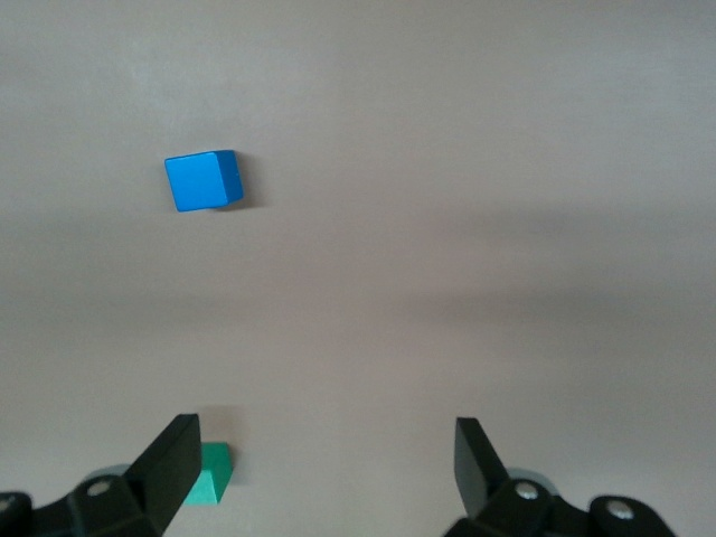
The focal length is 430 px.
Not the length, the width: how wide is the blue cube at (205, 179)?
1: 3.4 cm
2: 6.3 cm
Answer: 2: 6.3 cm
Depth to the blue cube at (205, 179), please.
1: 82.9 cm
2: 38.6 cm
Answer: 2: 38.6 cm
